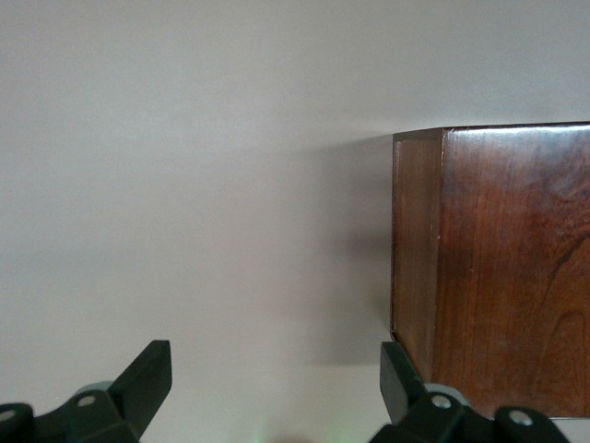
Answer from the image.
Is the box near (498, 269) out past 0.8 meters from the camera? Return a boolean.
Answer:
false
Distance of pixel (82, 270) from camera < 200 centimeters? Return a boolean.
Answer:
true
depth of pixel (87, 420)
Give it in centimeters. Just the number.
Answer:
9.5
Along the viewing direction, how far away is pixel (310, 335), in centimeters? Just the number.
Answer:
64.6
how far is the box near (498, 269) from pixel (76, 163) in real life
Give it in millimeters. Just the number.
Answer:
641
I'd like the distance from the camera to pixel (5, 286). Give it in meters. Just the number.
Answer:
0.641
